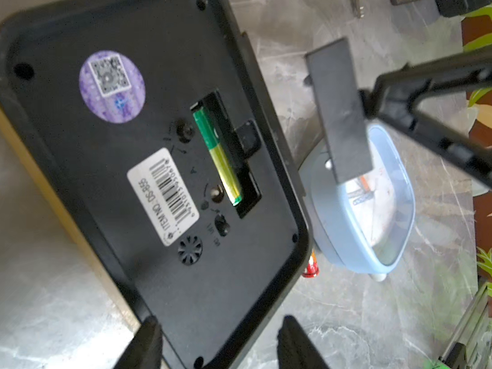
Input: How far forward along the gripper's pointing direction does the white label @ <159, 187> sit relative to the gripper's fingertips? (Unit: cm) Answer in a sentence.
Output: Counting only the direction the gripper points, the white label @ <159, 187> is ahead of the jaw tips by 3.8 centimetres.
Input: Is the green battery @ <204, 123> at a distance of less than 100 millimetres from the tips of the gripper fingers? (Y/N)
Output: Y.
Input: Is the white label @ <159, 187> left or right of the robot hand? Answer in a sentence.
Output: To center on the white label @ <159, 187>, the arm must translate left.
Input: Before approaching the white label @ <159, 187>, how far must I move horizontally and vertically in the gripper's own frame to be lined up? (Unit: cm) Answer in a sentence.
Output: The in-plane displacement from the gripper axis to the white label @ <159, 187> amounts to 2.3 centimetres left and 2.9 centimetres up.
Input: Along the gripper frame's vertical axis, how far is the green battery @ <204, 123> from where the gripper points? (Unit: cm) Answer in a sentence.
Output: The gripper's vertical error to the green battery @ <204, 123>, expressed in its own frame, is 4.4 centimetres up.
